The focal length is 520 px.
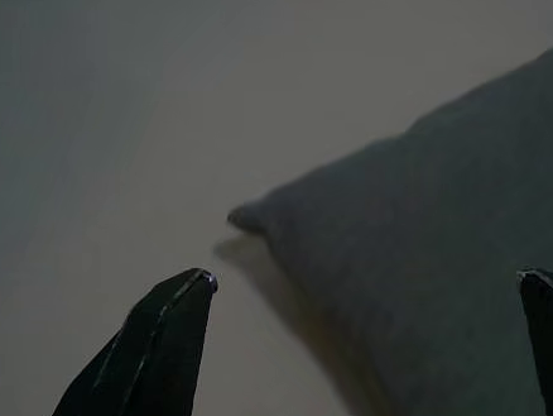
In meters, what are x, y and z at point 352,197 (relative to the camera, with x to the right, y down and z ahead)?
(0.046, -0.006, 0.308)

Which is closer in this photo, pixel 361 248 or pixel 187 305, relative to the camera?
pixel 187 305

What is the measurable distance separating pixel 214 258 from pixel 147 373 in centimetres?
33.1

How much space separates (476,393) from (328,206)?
0.434ft

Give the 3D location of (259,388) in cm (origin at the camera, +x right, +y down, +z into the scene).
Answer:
(-1.1, 11.8, 33.5)

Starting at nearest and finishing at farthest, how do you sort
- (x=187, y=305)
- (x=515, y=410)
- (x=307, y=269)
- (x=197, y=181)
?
1. (x=187, y=305)
2. (x=515, y=410)
3. (x=307, y=269)
4. (x=197, y=181)

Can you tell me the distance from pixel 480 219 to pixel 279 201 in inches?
4.80

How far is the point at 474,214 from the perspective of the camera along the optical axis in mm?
291

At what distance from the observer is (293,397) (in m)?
0.329

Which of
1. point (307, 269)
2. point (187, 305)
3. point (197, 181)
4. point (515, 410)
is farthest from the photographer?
point (197, 181)

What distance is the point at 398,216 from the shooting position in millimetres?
295

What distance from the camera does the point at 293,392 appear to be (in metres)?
0.331

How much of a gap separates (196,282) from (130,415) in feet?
0.115

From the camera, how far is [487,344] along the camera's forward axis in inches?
9.94

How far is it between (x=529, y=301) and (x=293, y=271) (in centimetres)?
22.2

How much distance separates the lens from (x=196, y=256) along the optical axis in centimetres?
41.1

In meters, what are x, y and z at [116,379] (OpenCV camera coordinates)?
(-0.022, 0.024, 0.074)

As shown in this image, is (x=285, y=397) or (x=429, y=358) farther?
(x=285, y=397)

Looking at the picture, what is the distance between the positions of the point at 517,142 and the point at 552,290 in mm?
264

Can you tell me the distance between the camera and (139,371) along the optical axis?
75mm

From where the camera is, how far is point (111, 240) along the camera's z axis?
0.428 m

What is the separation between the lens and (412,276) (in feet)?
0.902

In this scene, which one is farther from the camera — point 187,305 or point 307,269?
point 307,269
